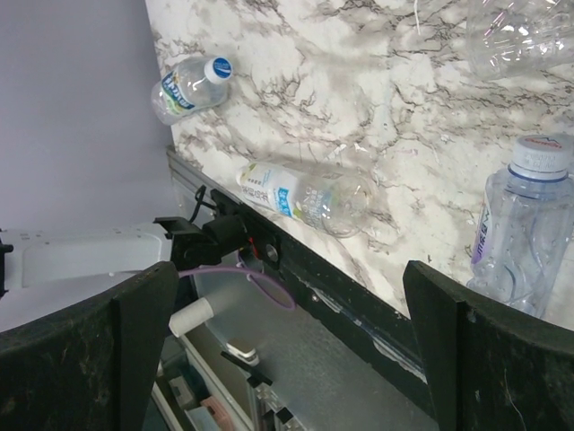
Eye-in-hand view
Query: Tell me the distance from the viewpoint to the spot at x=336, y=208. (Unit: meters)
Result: 0.375m
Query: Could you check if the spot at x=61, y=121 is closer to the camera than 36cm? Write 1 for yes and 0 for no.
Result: 0
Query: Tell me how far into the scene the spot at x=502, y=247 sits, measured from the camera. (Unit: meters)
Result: 0.247m
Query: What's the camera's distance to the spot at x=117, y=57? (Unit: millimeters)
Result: 706mm
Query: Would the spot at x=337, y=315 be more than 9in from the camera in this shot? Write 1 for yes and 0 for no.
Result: 1
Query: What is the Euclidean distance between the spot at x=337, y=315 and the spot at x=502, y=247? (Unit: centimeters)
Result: 32.8cm
